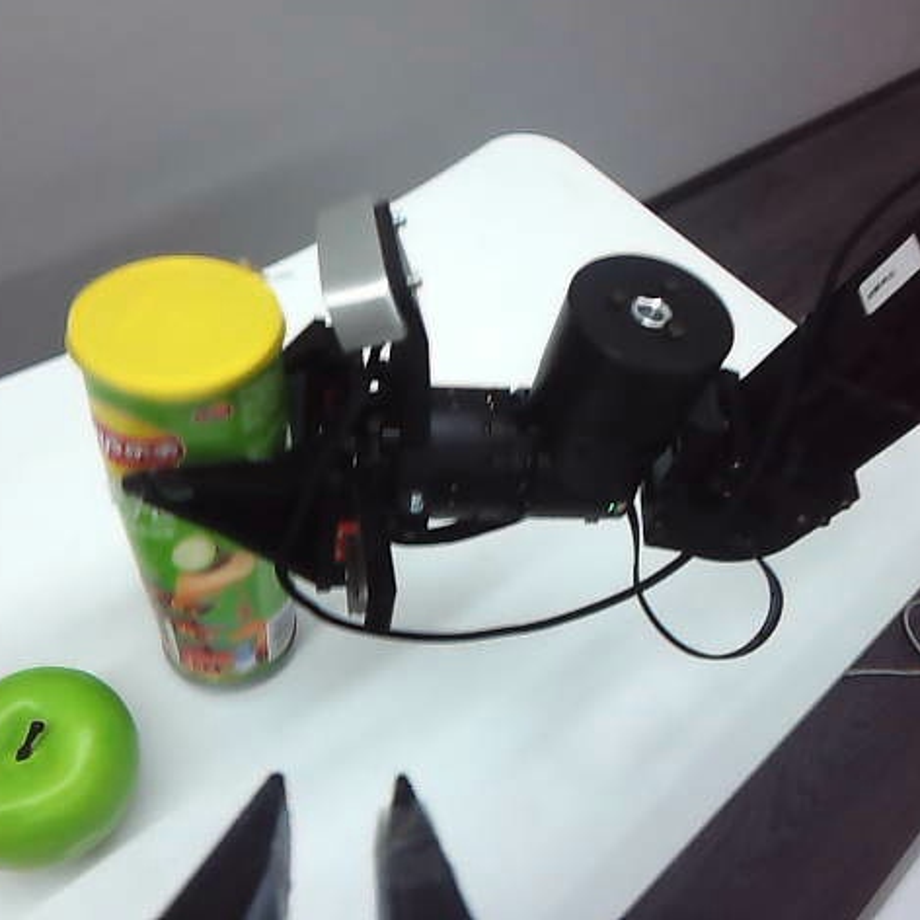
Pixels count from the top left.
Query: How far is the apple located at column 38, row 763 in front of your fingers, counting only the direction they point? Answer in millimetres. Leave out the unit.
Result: 188
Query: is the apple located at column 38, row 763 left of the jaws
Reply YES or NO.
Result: YES
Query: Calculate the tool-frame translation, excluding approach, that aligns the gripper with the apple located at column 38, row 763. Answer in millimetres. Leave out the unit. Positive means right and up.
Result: -148, -204
